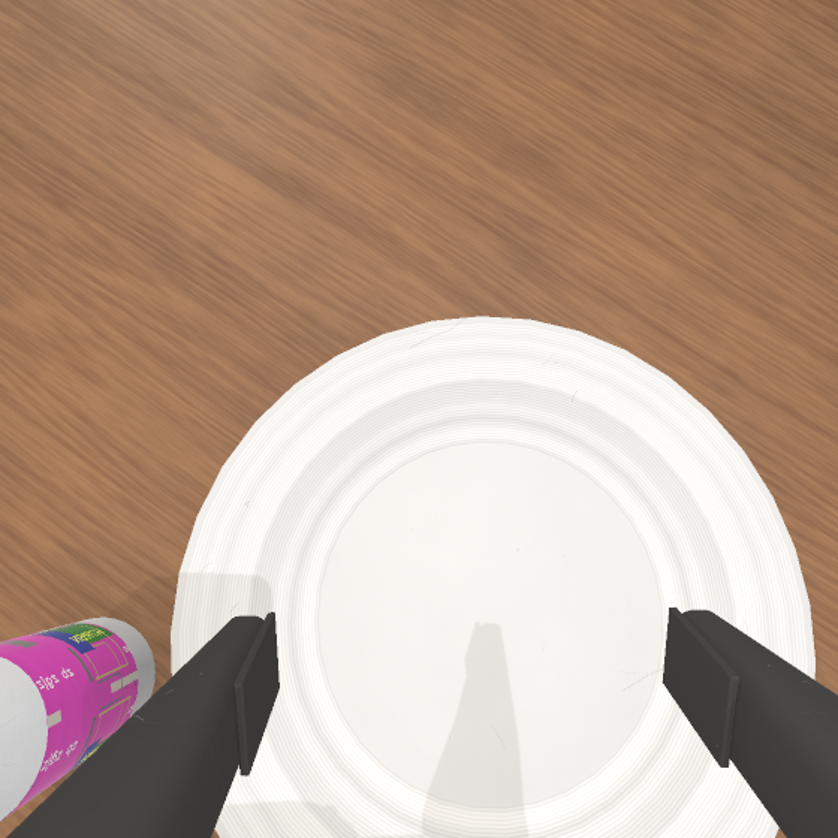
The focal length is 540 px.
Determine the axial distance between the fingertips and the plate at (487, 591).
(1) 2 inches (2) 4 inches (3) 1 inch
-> 2
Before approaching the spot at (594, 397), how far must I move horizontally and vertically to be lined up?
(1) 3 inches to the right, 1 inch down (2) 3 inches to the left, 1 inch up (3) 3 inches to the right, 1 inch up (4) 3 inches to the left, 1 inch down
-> 3
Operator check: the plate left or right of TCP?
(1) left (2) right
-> 2
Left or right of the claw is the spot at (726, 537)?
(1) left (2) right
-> 2
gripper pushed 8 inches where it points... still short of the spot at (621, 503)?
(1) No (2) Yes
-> 1
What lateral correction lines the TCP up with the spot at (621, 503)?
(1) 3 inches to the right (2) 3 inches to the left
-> 1
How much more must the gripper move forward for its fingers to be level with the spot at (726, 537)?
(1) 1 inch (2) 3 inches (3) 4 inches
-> 3
